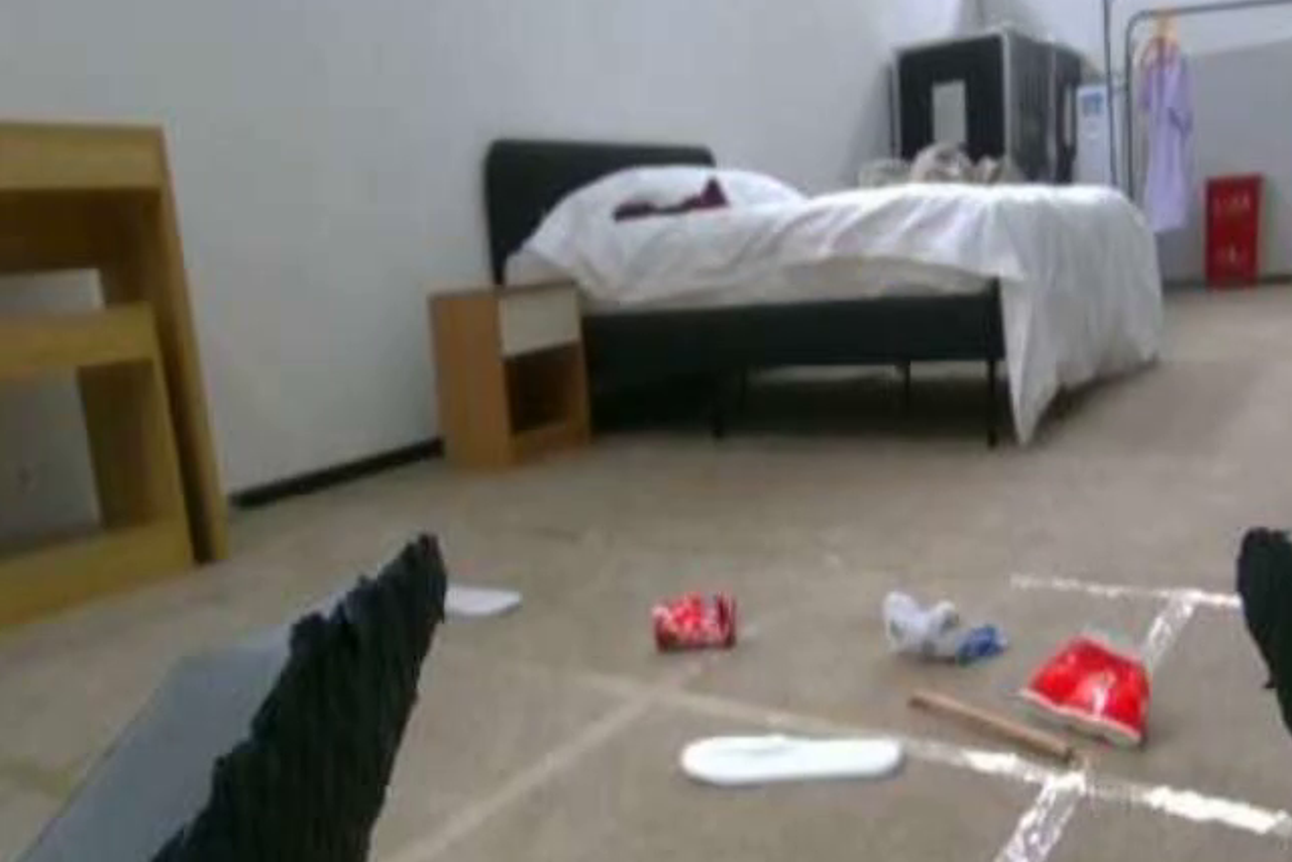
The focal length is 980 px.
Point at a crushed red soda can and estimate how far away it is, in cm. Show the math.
Position in the image: (695, 622)
Opposite edges: (655, 624), (736, 619)
Apparent size = sqrt((736 - 655)**2 + (624 - 619)**2) = 81 px
True size ~ 13.3 cm
Distance from the camera = focal length * true size / apparent size = 980 * 13.3 / 81 = 160.9 cm
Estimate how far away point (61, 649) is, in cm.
193.8
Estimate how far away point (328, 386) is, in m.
3.197
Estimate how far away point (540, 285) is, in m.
3.274
